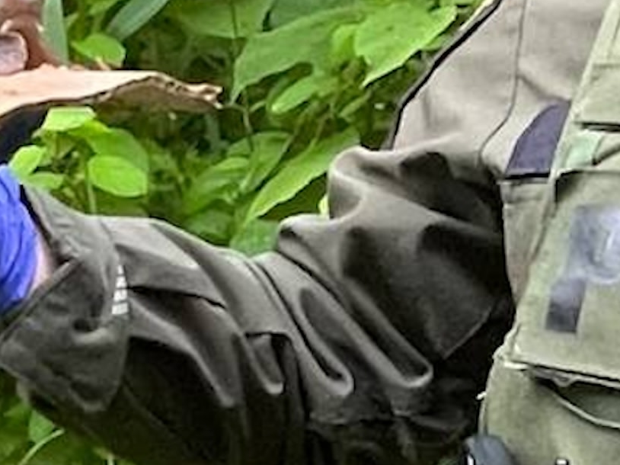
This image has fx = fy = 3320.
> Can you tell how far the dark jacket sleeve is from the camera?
1.73 m
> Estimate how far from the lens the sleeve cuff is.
1.64 m
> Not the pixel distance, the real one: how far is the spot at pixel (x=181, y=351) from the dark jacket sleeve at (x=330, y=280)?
0.11 m
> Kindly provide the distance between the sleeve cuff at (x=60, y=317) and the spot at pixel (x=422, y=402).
0.21 m
